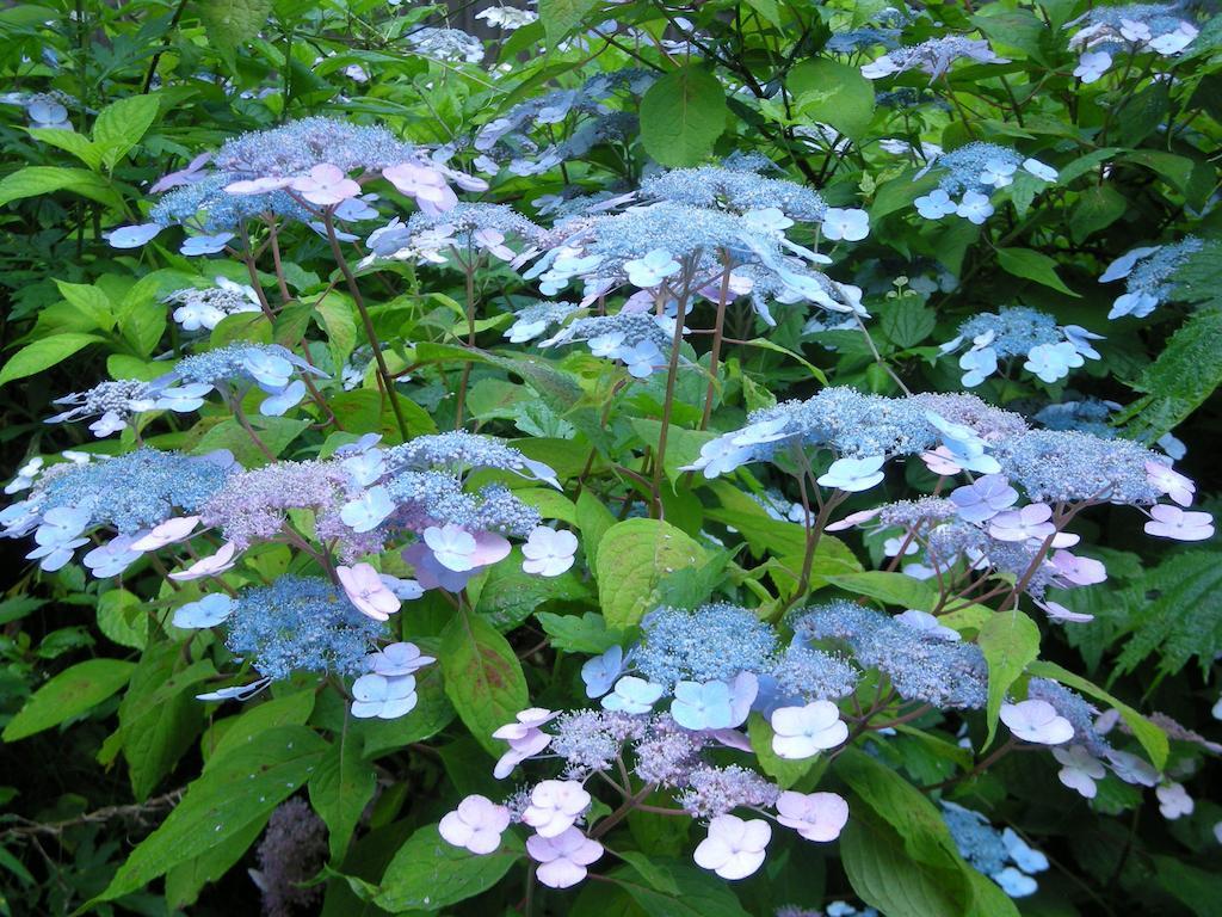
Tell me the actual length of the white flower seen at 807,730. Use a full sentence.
In the real world, the longest dimension of the white flower seen at 807,730 is about 2.7 cm.
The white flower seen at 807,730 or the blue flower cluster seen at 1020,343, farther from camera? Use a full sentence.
Between the white flower seen at 807,730 and the blue flower cluster seen at 1020,343, the more distant from the lens is the blue flower cluster.
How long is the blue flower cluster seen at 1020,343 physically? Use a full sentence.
The longest measurement of the blue flower cluster seen at 1020,343 is around 9.0 cm.
